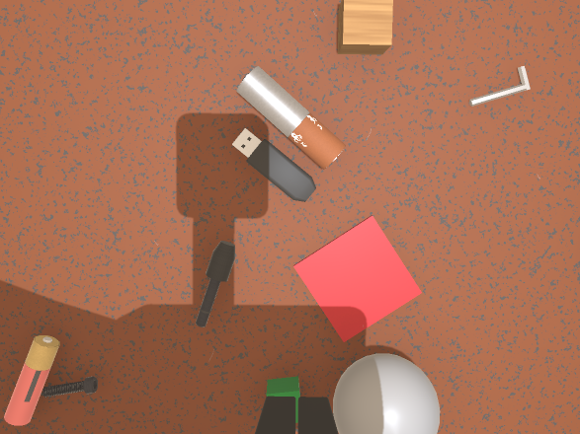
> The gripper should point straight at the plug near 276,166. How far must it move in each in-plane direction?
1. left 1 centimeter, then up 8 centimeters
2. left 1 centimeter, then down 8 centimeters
1. left 1 centimeter, then up 8 centimeters
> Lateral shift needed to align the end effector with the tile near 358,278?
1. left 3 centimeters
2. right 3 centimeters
2. right 3 centimeters
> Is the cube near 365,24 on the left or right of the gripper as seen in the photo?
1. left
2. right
2. right
